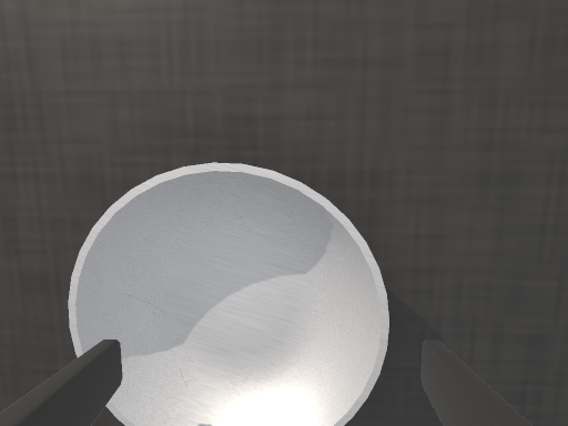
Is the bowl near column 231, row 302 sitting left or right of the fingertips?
Should be left.
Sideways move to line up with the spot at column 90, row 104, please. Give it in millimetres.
Roughly 80 millimetres left for the spot at column 90, row 104.
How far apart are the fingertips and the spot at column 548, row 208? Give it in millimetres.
Roughly 133 millimetres.
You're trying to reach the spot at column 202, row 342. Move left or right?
Going by the photo, left.
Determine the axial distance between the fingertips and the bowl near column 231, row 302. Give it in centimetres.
Approximately 3.6 centimetres.
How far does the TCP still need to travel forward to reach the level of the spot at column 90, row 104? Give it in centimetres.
About 3.7 centimetres, forward only.
